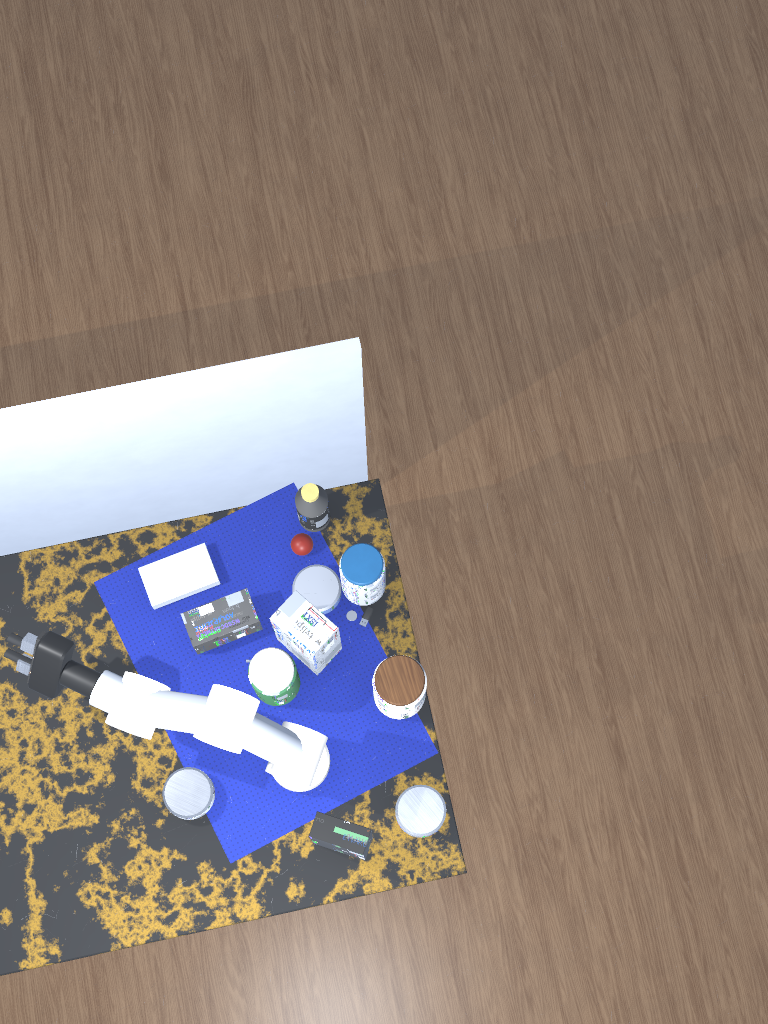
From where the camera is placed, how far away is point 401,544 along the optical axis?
3.448m

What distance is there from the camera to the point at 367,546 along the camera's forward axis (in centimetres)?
253.7

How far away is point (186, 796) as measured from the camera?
2.542 metres

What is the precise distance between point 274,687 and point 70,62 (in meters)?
2.013

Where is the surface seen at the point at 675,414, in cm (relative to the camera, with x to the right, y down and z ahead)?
(67.6, -22.6, 353.2)

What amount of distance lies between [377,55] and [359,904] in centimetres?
205.1

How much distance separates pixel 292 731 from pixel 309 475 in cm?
89.7

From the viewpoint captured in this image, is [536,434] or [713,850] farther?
[536,434]

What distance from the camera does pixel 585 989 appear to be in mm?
3180

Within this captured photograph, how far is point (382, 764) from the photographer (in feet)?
8.498

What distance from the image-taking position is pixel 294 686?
2544 millimetres

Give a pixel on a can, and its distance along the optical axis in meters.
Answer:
(188,793), 2.544 meters

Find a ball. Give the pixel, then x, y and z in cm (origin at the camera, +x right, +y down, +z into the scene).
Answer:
(301, 544), at (-14.4, 5.7, 265.8)

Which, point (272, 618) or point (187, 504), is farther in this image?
point (187, 504)

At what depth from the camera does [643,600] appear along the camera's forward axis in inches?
134.24

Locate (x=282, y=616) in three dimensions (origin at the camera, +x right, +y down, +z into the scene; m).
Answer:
(-0.165, 0.170, 2.480)

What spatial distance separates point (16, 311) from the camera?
361.2 cm

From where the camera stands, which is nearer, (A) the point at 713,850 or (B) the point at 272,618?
(B) the point at 272,618

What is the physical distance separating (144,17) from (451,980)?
243.3cm
